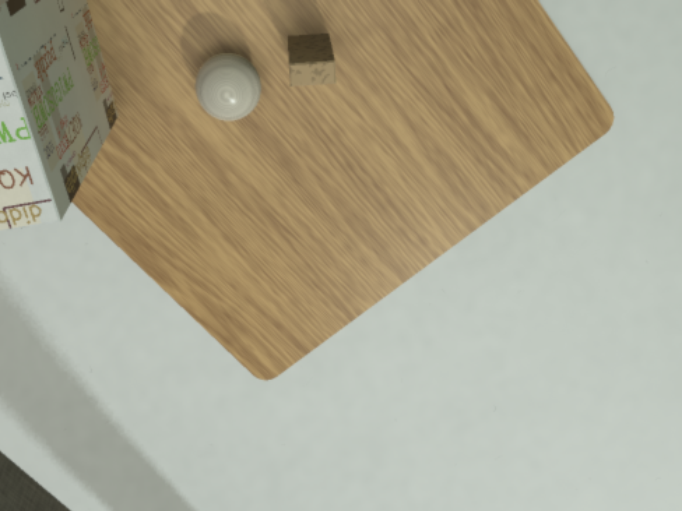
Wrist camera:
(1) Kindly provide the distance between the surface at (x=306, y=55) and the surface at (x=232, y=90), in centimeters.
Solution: About 4.4 cm
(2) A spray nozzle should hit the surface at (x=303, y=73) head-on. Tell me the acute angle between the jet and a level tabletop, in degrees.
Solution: About 90°
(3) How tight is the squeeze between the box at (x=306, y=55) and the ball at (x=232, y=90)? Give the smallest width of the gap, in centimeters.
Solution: About 1.7 cm
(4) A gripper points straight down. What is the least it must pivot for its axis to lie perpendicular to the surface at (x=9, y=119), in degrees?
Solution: About 0°
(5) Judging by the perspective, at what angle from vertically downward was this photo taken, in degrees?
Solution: About 25°
